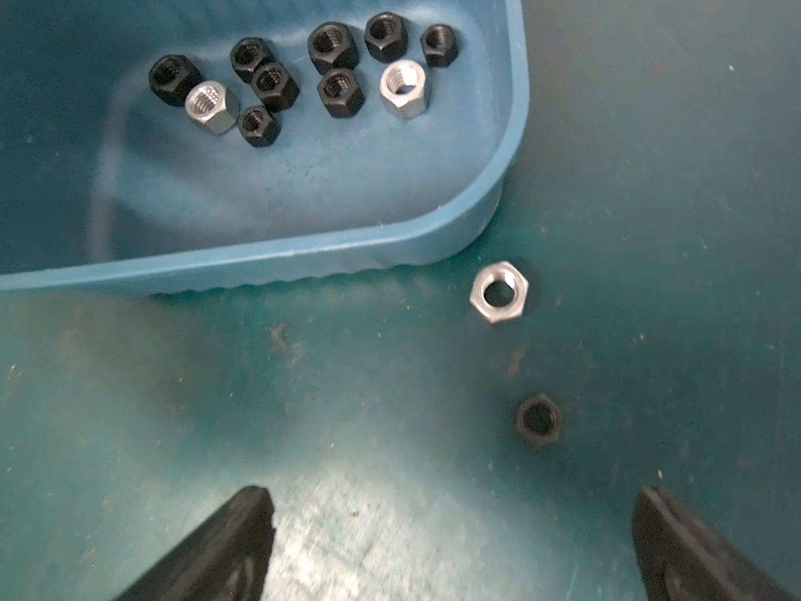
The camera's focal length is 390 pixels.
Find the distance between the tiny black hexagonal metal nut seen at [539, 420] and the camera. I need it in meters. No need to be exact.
0.17

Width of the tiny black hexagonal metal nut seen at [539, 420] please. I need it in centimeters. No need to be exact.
2

